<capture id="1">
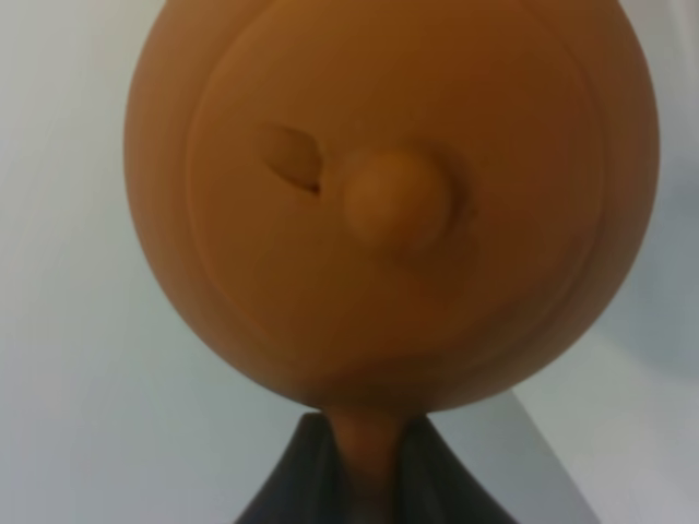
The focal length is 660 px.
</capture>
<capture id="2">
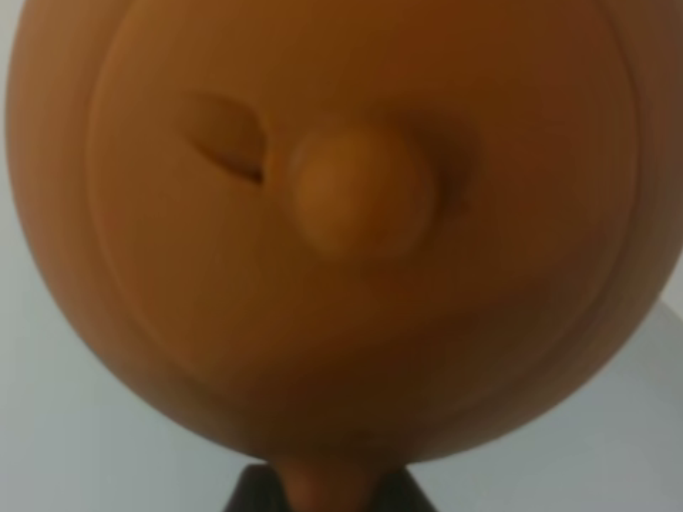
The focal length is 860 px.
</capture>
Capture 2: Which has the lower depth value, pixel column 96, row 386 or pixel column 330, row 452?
pixel column 330, row 452
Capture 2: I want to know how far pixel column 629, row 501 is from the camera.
Pixel column 629, row 501 sits about 10.2 inches away.
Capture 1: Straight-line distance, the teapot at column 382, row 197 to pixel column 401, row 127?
Straight line: 0.4 inches.
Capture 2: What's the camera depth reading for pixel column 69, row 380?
That's 10.2 inches.
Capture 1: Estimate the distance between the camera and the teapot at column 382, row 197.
The teapot at column 382, row 197 sits about 3.9 inches away.
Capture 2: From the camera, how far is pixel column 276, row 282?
Estimated at 3.7 inches.
